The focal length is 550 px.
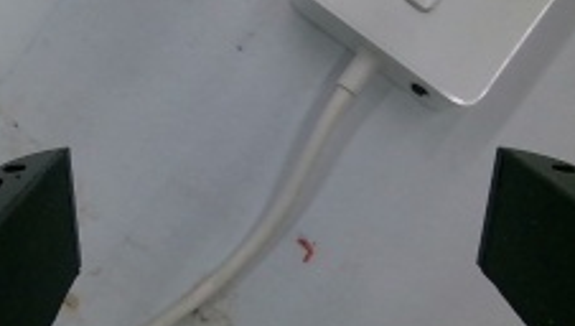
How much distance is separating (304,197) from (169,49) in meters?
0.088

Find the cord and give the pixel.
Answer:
(253, 253)

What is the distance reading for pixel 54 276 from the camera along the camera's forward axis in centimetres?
9.3

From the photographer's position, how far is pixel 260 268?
24.7 cm

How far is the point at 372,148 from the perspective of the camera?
0.249 meters

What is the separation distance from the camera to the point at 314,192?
24.7 cm

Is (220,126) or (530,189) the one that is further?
(220,126)

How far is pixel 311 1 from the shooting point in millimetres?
216

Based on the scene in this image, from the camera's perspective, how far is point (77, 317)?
24.1 centimetres

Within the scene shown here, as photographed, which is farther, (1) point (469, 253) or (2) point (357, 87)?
(1) point (469, 253)

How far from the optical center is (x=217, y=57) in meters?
0.240

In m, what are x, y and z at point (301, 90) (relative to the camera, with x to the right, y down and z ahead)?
(0.006, -0.032, 0.244)

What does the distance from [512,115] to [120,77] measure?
0.567 feet

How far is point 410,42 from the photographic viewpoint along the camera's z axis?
21.8 centimetres

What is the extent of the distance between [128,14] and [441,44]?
0.427 ft

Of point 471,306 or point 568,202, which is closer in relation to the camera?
point 568,202

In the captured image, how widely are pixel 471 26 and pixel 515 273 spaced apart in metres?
0.136

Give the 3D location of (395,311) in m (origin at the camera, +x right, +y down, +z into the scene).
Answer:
(0.048, 0.067, 0.254)
